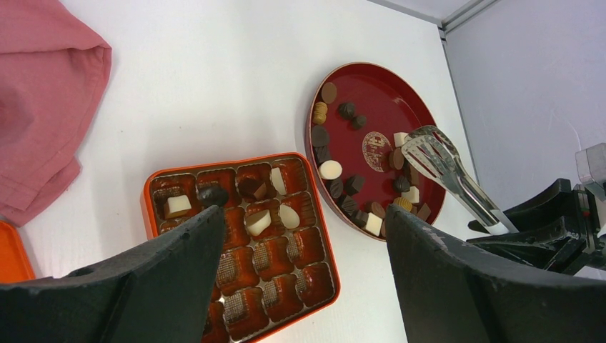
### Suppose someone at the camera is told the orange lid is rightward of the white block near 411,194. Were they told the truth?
no

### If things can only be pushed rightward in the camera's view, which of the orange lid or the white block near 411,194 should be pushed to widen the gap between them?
the white block

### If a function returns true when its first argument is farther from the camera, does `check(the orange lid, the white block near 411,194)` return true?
no

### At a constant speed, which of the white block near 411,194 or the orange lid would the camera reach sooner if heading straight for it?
the orange lid

